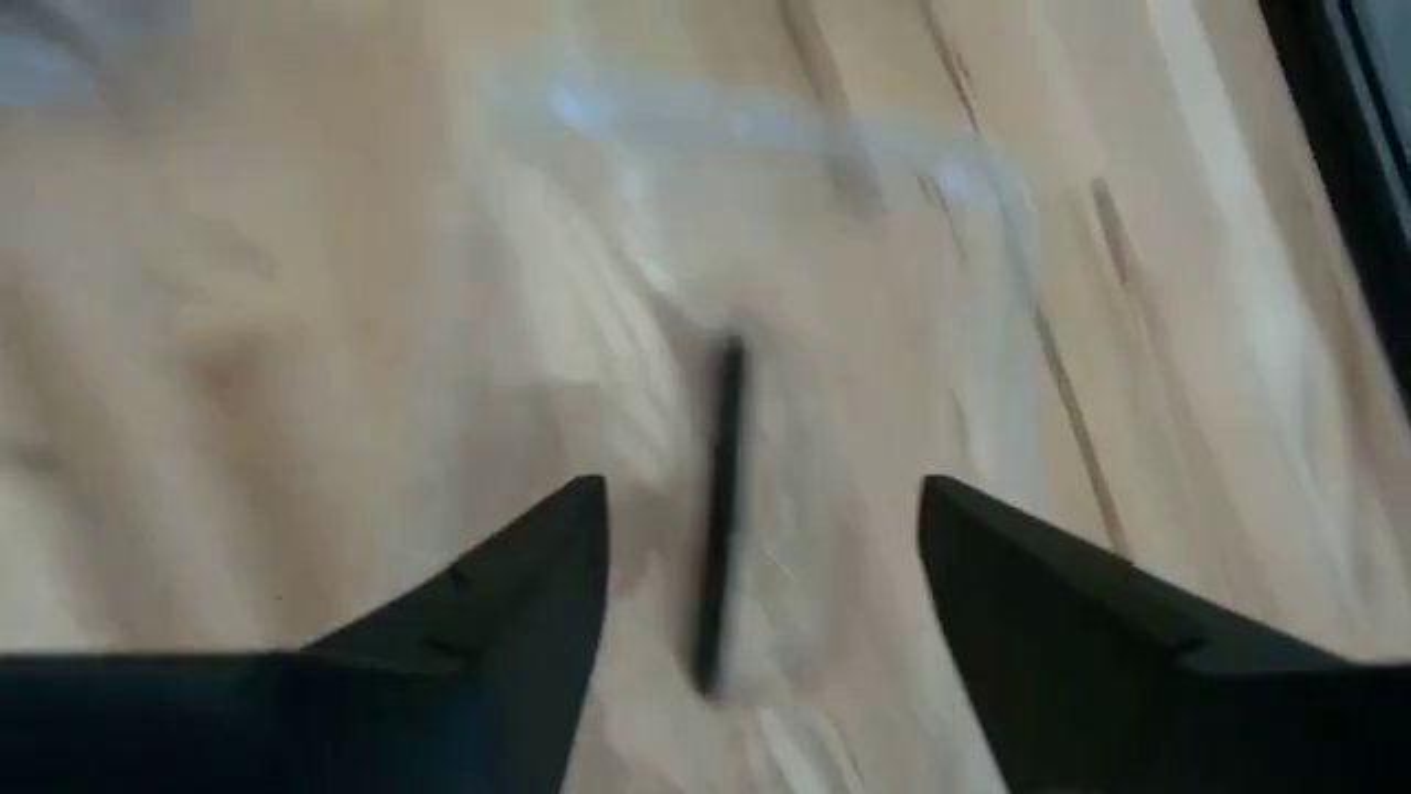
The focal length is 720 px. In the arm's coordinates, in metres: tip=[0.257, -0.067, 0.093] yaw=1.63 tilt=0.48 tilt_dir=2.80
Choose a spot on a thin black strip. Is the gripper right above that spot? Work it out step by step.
Thin black strip: at (713, 510)
Spot straight below the gripper: (669, 484)
Offset right in the image ~ 0.013 m
Offset up in the image ~ -0.008 m
Image right, in the arm's axes = (cos(yaw), sin(yaw)) = (cos(1.63), sin(1.63)) = (-0.059, 0.998)
Image up, in the arm's axes = (-sin(yaw), cos(yaw)) = (-0.998, -0.059)
Move = offset right * image right + offset up * image up = 0.013 * (-0.059, 0.998) + (-0.008) * (-0.998, -0.059) = (0.007, 0.013) m
New position = tip + move = (0.257, -0.067) + (0.007, 0.013) = (0.264, -0.054) m
Distance to move = sqrt(0.007**2 + 0.013**2) = 0.015 m
Lined up (within 0.02 m)? 0.015 < 0.02, so yes
